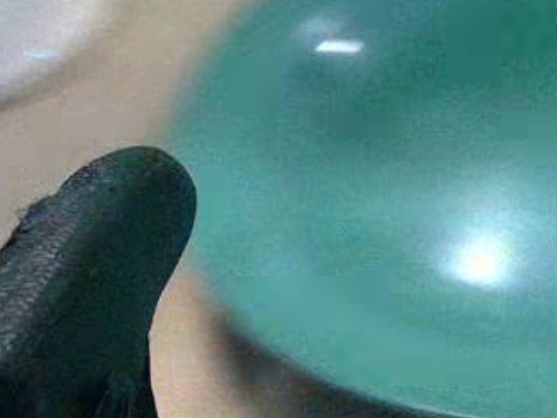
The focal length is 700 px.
quick q: the surface at (59,292) under 100 mm from the cam?
1) Yes 2) No
Answer: 1
Is it the case that the surface at (305,223) is closer to the camera than the surface at (57,71)?
1) Yes 2) No
Answer: 1
how far is the surface at (57,71) from the surface at (96,266) in real life
1) 636 mm 2) 292 mm 3) 1384 mm 4) 134 mm
Answer: 2
Which is further off, the surface at (412,209) or the surface at (96,266)?
1) the surface at (412,209) 2) the surface at (96,266)
Answer: 1
